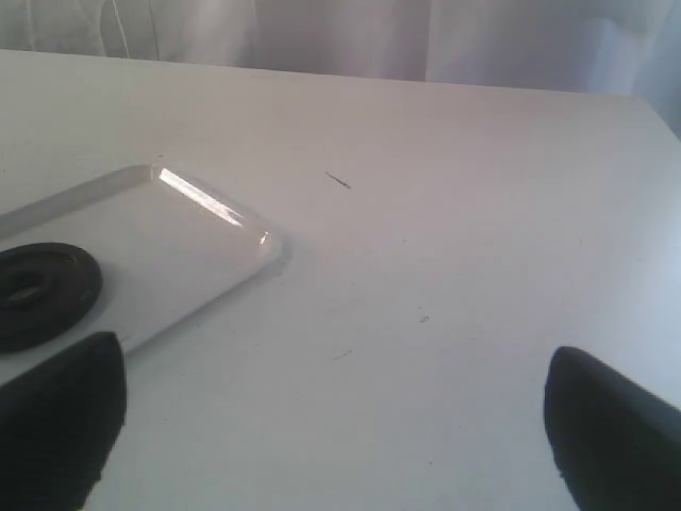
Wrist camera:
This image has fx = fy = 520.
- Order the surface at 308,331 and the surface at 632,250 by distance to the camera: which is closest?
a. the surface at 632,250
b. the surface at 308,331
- b.
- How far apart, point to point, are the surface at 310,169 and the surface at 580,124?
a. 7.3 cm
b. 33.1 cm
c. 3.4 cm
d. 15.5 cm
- b.
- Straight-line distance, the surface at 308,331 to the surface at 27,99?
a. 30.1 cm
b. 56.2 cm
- b.
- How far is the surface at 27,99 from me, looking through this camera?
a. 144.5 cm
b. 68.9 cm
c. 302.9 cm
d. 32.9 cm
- b.
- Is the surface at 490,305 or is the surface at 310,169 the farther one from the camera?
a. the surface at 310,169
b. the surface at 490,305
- a.
